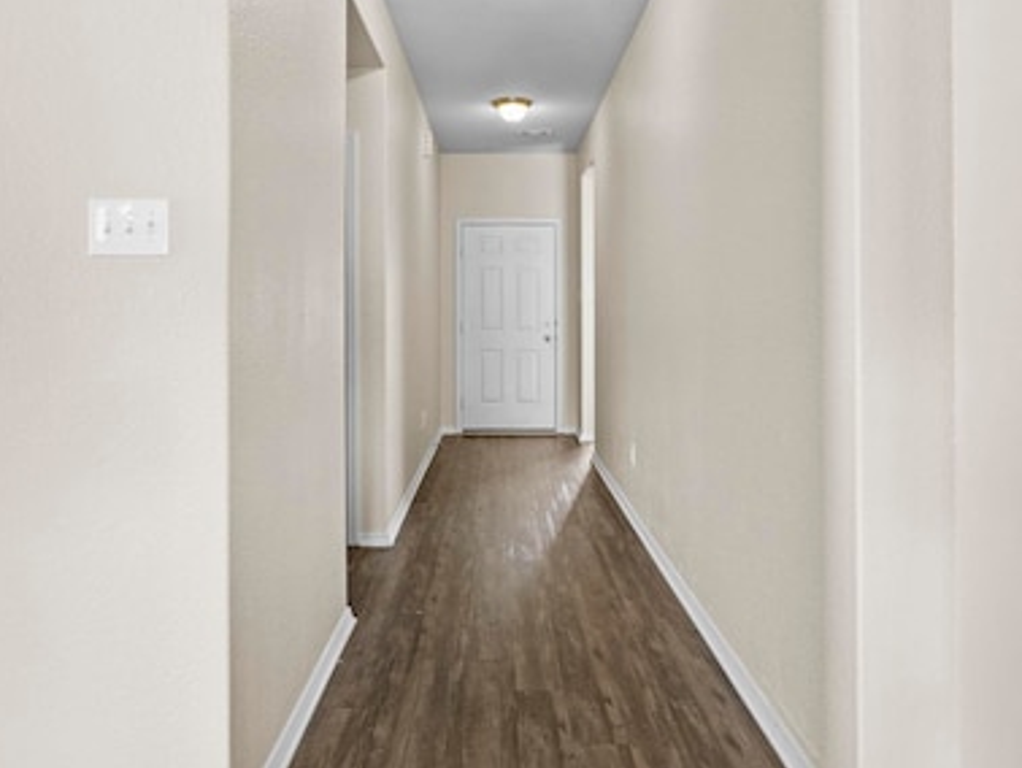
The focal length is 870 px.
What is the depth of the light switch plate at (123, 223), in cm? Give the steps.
Opposite edges: (87, 227), (170, 227)
Actual size ≈ 16.8 cm
Size in the image = 170 - 87 = 83 px
Depth = focal length * actual size / size in the image = 870 * 16.8 / 83 = 176.1 cm
